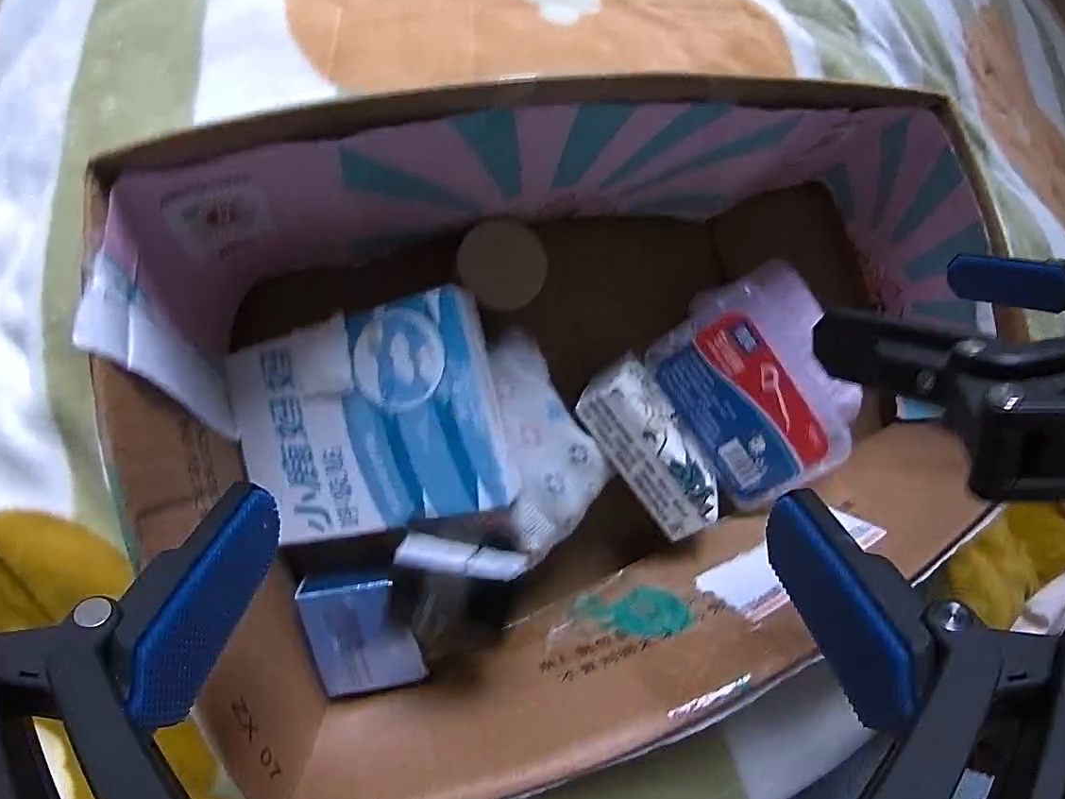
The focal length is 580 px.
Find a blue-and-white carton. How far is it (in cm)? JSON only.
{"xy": [369, 423], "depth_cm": 17.7}
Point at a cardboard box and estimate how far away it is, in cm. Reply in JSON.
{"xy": [757, 180], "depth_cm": 21.2}
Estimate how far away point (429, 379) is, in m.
0.18
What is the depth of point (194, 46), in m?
0.20
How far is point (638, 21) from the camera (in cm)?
22.3
